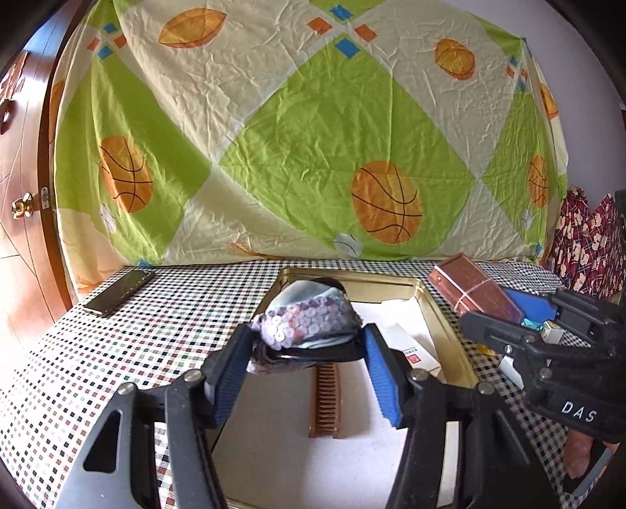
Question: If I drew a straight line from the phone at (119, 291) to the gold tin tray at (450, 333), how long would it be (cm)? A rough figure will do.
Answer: Roughly 49cm.

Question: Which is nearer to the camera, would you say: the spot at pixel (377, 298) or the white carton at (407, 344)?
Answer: The white carton at (407, 344).

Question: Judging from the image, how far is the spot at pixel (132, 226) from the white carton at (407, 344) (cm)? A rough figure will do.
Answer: Roughly 50cm.

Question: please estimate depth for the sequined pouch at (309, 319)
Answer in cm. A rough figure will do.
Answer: Roughly 11cm.

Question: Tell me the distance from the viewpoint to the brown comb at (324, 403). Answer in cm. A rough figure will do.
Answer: Roughly 16cm.

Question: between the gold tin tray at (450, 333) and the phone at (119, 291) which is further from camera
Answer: The phone.

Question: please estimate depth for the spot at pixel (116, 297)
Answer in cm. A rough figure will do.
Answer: Roughly 31cm.

